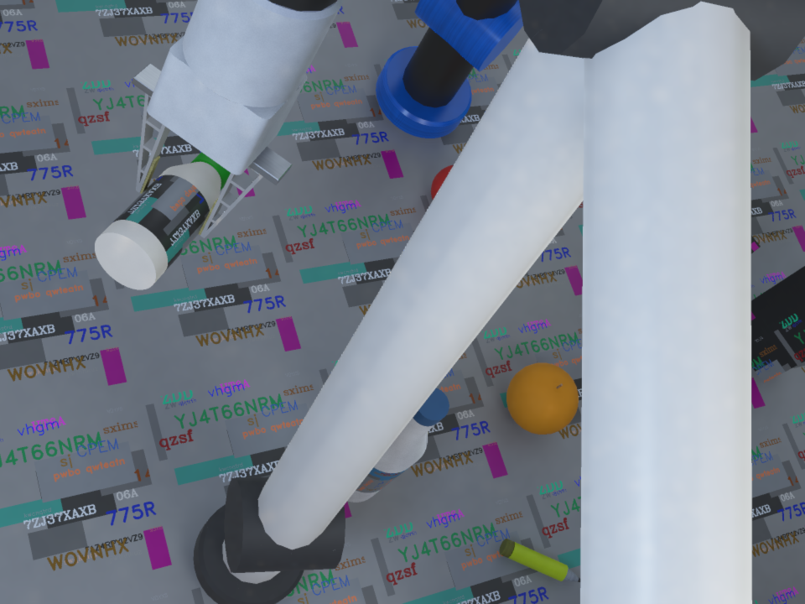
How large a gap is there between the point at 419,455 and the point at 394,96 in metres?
0.488

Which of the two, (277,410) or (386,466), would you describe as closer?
(386,466)

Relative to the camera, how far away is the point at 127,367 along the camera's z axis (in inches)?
42.80

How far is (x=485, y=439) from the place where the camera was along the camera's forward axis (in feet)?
3.901

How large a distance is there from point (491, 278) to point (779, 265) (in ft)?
3.311

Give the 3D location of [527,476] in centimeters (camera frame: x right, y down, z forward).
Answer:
(13.8, 19.2, 118.9)

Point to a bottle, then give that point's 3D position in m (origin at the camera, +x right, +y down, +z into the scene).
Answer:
[160, 222], at (-0.165, -0.054, 0.738)

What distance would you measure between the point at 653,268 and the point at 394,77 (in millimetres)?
970

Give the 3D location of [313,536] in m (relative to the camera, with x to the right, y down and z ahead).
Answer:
(-0.072, 0.188, 0.871)

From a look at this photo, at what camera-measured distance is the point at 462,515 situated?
1144mm

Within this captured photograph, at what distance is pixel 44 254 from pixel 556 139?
78.1 cm

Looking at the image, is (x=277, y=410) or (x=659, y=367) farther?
(x=277, y=410)

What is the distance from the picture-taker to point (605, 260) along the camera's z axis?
1.267 feet

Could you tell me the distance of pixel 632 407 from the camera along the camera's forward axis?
1.228ft

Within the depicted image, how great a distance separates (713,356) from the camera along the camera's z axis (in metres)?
0.372

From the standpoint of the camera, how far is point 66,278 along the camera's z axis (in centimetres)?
110.3

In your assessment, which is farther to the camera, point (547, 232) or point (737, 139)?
point (547, 232)

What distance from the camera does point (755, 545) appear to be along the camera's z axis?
49.28 inches
